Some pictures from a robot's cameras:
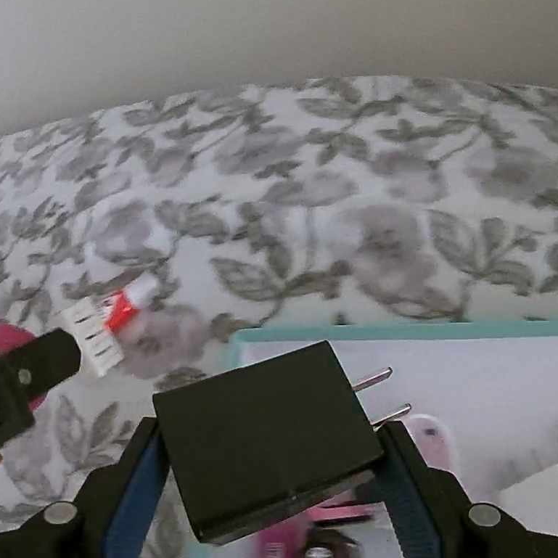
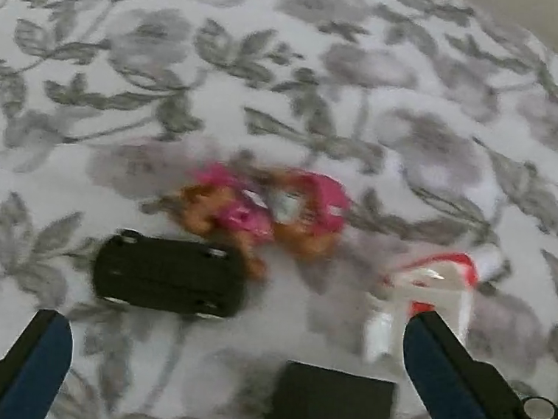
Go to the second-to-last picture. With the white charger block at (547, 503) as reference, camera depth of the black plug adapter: closer.
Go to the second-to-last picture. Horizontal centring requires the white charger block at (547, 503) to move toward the left.
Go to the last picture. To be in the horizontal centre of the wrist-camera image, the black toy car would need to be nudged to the right.
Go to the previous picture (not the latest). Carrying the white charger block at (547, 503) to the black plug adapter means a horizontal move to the left in the frame.
